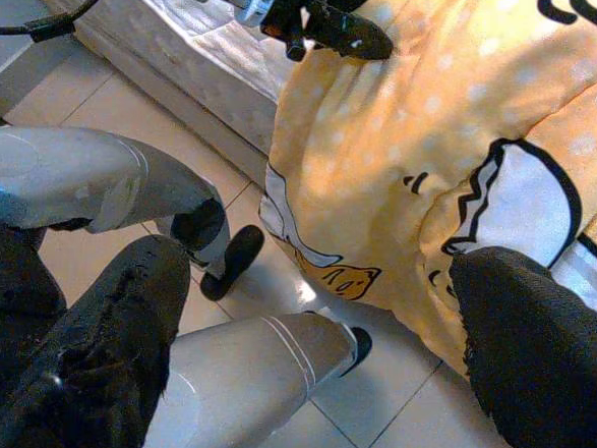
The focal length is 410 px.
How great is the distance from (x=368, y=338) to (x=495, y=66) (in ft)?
2.018

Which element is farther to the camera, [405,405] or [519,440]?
[405,405]

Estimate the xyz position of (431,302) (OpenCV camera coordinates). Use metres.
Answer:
(0.143, 0.085, 0.444)

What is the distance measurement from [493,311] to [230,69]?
479 mm

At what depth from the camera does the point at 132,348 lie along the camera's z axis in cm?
6.7

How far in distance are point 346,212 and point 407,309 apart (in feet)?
0.653

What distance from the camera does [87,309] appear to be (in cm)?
6.7

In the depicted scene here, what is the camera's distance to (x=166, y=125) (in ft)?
3.415

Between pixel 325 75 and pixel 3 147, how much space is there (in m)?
0.257

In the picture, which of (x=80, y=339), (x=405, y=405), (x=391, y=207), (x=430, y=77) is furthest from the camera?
(x=405, y=405)

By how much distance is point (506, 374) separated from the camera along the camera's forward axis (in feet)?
0.263

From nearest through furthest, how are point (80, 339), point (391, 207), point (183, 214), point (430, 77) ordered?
1. point (80, 339)
2. point (430, 77)
3. point (391, 207)
4. point (183, 214)

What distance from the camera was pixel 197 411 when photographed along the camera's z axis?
9.27 inches

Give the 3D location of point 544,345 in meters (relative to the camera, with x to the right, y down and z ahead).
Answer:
(0.041, 0.020, 0.069)

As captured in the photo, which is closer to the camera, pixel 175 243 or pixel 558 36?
pixel 175 243

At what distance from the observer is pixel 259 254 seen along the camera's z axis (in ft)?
2.934

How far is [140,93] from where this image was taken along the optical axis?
1.086 m

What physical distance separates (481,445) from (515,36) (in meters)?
0.710

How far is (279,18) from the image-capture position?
0.274 metres

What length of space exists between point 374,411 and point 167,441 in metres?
0.618

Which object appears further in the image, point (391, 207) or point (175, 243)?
point (391, 207)

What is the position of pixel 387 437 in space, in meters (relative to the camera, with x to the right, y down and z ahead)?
(0.161, 0.384, 0.742)

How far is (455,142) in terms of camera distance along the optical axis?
29.3 cm
